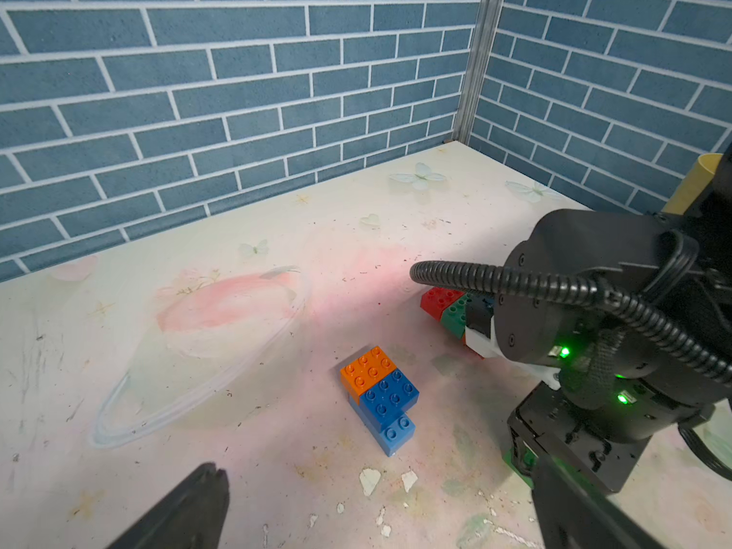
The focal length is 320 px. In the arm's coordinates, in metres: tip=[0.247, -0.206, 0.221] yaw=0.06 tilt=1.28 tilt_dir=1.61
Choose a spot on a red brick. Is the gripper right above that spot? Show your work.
Red brick: at (438, 299)
Spot straight below the gripper: below the picture
Offset right in the picture ≈ 0.084 m
Offset up in the picture ≈ 0.229 m
Picture right, in the arm's axes = (cos(yaw), sin(yaw)) = (cos(0.06), sin(0.06)) = (0.998, 0.060)
Picture up, in the arm's axes = (-sin(yaw), cos(yaw)) = (-0.060, 0.998)
Move = offset right × picture right + offset up × picture up = 0.084 × (0.998, 0.060) + 0.229 × (-0.060, 0.998) = (0.070, 0.234) m
Goal = tip + move = (0.247, -0.206) + (0.070, 0.234) = (0.317, 0.028) m
Distance to move = √(0.070² + 0.234²) = 0.244 m
Lined up (within 0.02 m)? 0.244 ≥ 0.02, so no
